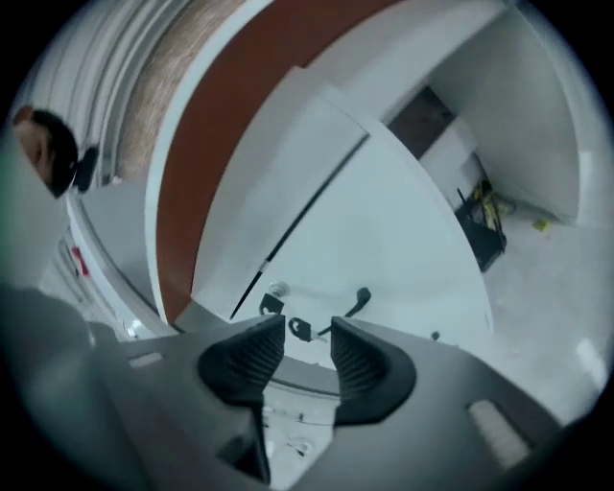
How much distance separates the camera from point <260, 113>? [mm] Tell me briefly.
Estimated at 82 mm.
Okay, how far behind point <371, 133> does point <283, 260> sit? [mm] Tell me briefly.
58 mm more distance.
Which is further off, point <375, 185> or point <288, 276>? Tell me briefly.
point <288, 276>
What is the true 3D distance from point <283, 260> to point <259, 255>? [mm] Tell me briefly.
Roughly 24 mm.
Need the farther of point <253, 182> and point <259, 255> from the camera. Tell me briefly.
Point <259, 255> is deeper.
